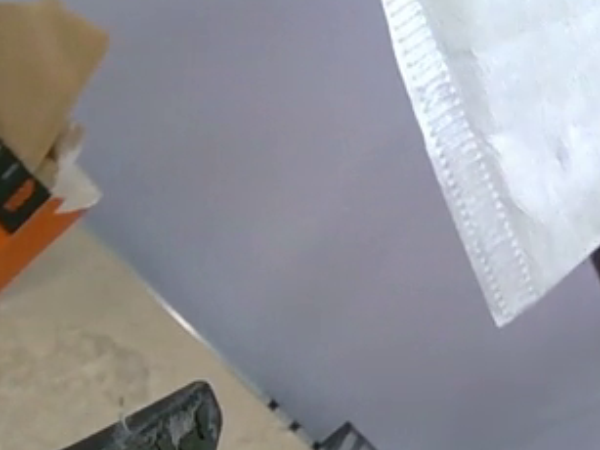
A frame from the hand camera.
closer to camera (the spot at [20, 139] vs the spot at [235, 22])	the spot at [20, 139]
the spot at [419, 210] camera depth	76.7 cm
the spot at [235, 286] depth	84.9 cm
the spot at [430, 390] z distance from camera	81.7 cm
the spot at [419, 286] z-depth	78.9 cm
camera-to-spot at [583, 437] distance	77.9 cm
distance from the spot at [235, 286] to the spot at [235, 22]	24.7 cm
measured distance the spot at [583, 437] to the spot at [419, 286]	22.0 cm
